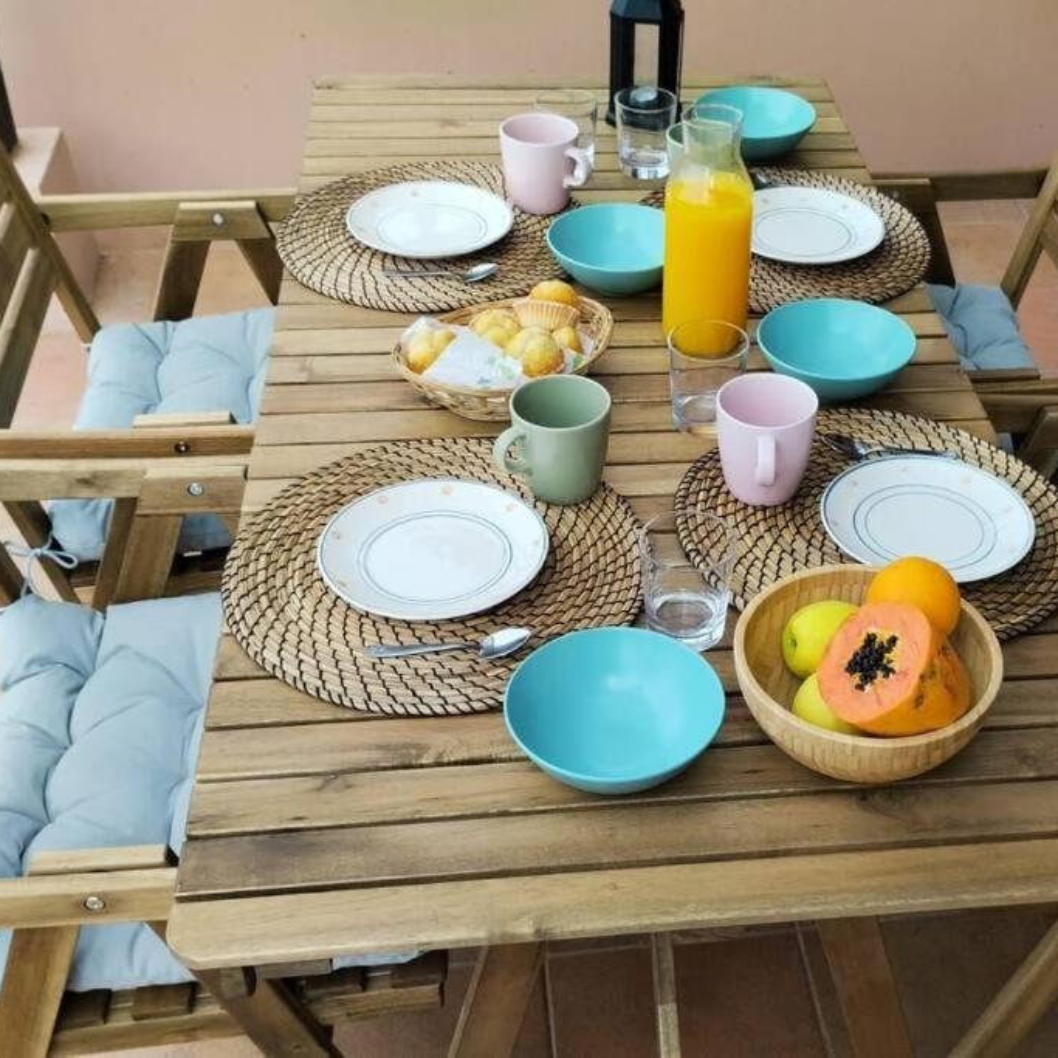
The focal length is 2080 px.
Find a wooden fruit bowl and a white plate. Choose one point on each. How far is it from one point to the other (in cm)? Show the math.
Wooden fruit bowl: pixel (832, 744), depth ~ 159.6 cm
White plate: pixel (432, 549), depth ~ 182.2 cm
Gap in the image plane ~ 36.7 cm
Depth gap = 182.2 - 159.6 = 22.6 cm
Distance = sqrt(gap in the image plane**2 + depth gap**2) = sqrt(36.7**2 + 22.6**2) = 43.1 cm
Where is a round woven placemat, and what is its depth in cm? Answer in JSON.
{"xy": [341, 632], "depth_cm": 173.7}
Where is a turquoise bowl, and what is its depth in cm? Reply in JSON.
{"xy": [614, 708], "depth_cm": 167.8}
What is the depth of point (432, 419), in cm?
200.6
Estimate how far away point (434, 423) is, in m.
2.000
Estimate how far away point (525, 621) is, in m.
1.763
